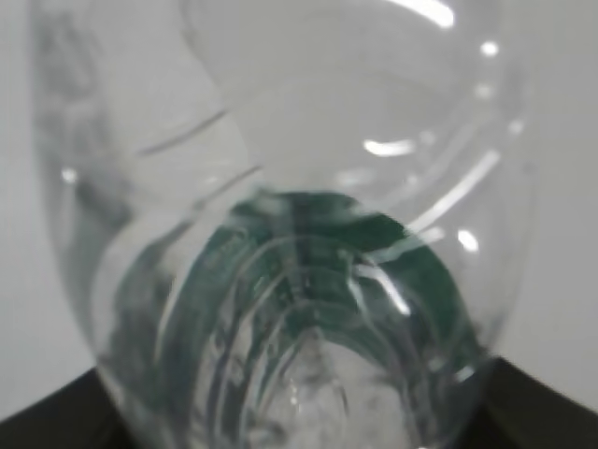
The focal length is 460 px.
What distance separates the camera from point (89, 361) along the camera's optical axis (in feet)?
1.070

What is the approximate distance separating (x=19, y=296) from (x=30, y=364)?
0.135ft

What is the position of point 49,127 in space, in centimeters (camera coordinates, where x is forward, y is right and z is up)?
(31.7, -17.3, 5.5)

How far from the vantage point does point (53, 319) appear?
11.92 inches

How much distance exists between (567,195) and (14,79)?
389mm

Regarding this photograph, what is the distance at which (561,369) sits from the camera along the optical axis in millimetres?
326

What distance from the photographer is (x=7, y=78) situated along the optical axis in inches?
11.74

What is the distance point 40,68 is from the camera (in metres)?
0.320

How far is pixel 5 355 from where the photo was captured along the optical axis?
264mm

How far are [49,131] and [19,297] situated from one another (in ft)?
0.370

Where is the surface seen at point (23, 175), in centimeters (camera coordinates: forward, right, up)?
(29.9, -17.9, 2.1)

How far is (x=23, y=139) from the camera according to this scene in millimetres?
304

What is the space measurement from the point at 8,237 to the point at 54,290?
1.88 inches

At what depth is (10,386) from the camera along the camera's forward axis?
0.264 m

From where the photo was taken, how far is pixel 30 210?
300mm

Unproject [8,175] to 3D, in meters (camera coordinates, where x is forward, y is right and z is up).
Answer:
(0.288, -0.182, 0.020)

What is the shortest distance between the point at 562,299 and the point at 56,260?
0.352m
